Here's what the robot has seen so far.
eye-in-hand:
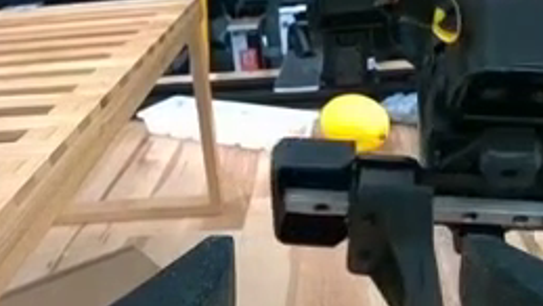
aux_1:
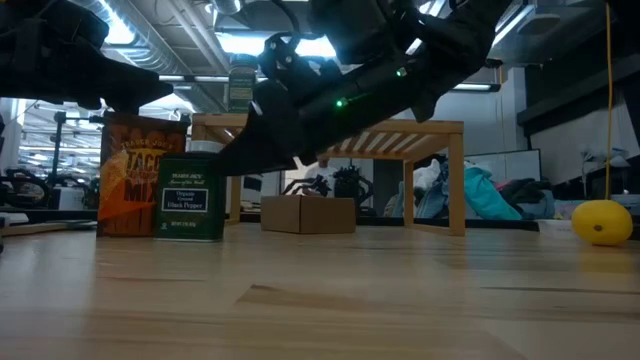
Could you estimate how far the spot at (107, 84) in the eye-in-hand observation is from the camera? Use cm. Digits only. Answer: 25.9
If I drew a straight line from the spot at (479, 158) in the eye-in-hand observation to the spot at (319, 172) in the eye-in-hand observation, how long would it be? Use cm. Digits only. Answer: 6.4
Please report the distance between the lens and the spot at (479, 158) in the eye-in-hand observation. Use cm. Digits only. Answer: 27.2
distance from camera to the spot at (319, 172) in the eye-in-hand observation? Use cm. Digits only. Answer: 26.9
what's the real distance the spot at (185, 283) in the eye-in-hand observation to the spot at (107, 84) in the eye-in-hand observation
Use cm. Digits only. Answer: 18.6
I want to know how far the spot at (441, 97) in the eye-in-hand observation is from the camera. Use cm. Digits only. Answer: 27.7
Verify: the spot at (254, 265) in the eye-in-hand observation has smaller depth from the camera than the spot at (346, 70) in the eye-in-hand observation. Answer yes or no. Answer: Yes.
